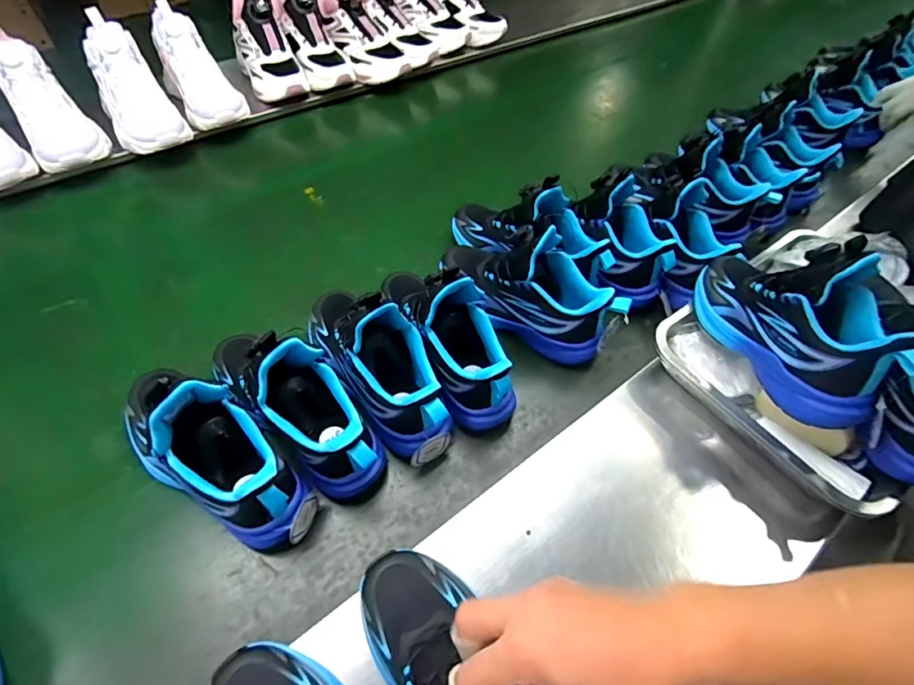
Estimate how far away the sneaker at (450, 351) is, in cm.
54.1
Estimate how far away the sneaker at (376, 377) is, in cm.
52.0
